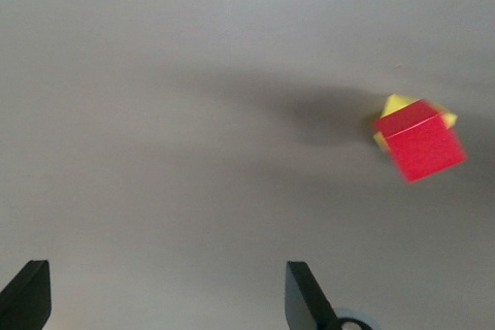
[INFO] the red block at (425, 147) width across (mm): 47
[INFO] the red block at (425, 147) observed depth (mm): 333
